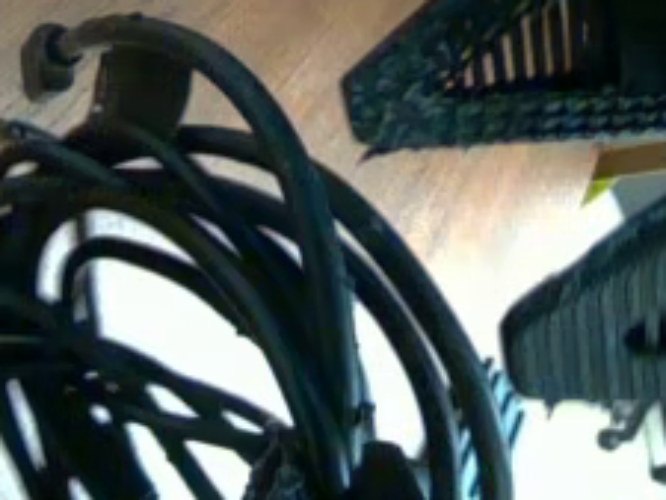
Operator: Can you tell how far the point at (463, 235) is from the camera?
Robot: 691 mm
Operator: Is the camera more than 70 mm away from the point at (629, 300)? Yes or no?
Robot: yes
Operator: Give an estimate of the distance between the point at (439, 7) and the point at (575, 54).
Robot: 31 mm
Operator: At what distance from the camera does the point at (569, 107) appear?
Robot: 191 mm
